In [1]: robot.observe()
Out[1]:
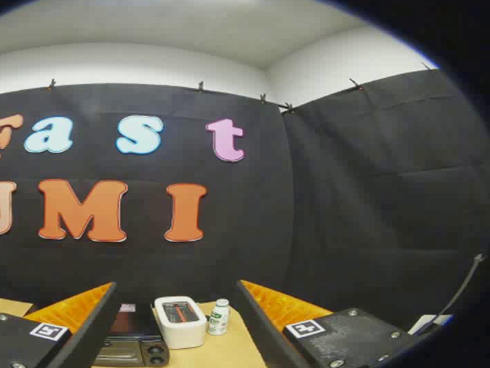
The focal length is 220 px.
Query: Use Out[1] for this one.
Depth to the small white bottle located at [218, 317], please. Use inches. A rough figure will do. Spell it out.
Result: twenty-four inches
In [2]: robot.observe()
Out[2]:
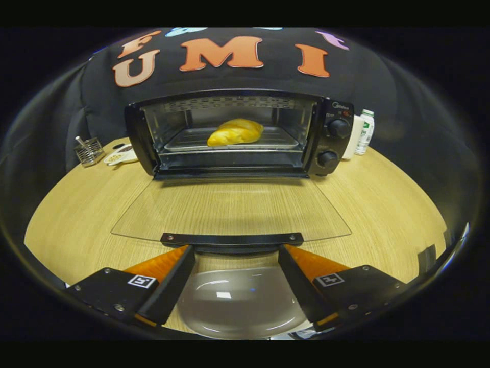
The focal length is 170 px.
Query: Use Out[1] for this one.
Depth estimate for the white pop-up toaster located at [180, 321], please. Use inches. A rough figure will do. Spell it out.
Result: twenty-one inches
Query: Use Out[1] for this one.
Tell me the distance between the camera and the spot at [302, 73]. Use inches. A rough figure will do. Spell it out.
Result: sixty-nine inches
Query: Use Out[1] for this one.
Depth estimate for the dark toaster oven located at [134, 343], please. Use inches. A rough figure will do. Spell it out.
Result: fifteen inches
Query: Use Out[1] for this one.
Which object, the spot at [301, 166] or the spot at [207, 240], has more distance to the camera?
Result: the spot at [301, 166]
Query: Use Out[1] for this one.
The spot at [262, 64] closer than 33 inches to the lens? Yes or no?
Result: no
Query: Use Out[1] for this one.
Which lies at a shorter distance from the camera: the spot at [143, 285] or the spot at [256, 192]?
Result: the spot at [143, 285]
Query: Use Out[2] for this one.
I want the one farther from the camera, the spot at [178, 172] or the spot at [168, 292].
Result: the spot at [178, 172]
